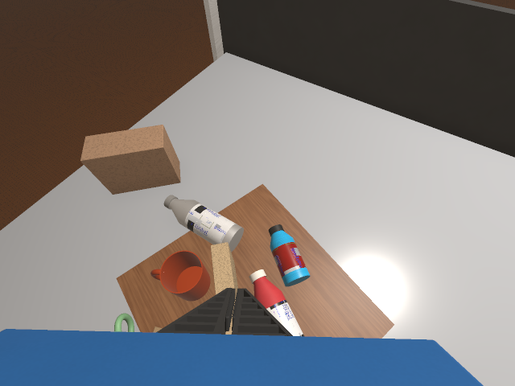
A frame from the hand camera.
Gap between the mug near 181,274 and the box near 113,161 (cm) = 20.9
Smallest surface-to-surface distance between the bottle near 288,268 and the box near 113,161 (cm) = 25.1
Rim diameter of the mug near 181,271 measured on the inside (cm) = 6.7
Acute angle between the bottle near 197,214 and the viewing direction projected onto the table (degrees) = 56
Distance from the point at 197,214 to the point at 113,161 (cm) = 20.4
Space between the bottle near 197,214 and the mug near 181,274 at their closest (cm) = 4.3
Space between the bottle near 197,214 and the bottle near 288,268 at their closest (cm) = 5.1
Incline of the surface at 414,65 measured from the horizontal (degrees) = 90
